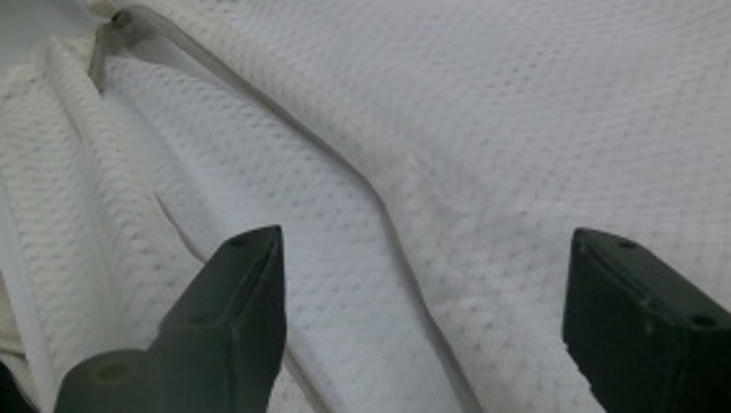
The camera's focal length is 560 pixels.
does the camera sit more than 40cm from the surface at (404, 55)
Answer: no
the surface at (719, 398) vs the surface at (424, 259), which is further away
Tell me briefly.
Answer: Looks like the surface at (424, 259).
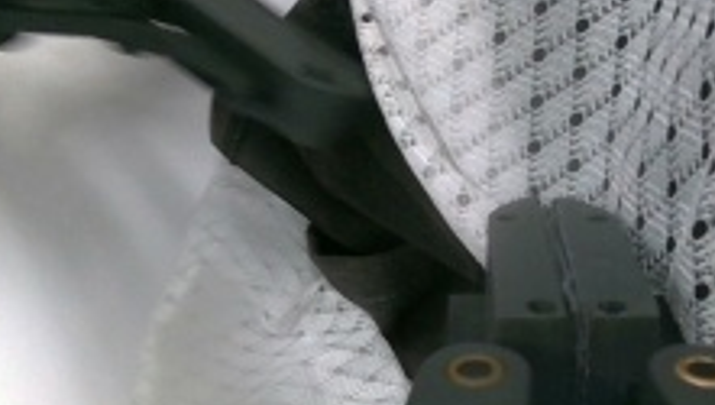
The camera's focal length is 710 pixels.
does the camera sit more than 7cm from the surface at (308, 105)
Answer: yes
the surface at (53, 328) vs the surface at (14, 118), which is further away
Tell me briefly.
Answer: Looks like the surface at (14, 118).
